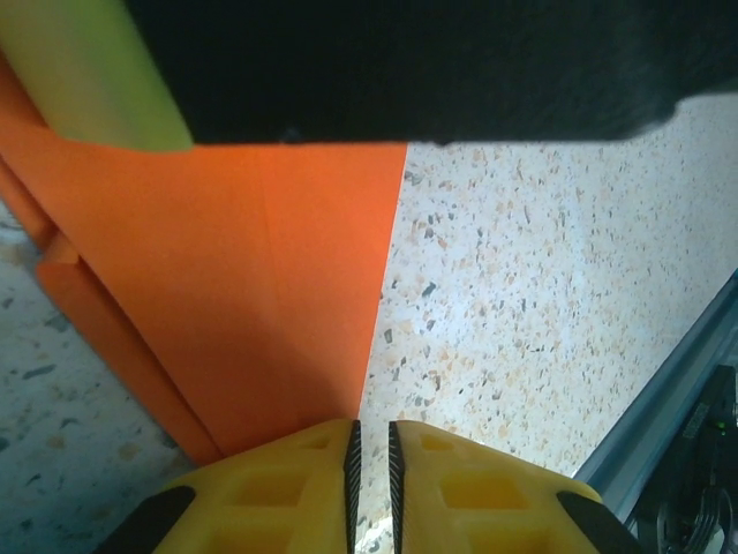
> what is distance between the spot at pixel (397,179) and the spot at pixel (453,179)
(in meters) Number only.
0.023
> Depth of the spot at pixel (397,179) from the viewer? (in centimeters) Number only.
10.6
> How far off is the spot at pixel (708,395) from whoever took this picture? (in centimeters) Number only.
31.6
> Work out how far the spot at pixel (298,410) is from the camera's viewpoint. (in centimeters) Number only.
8.9
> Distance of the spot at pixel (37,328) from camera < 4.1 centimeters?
no
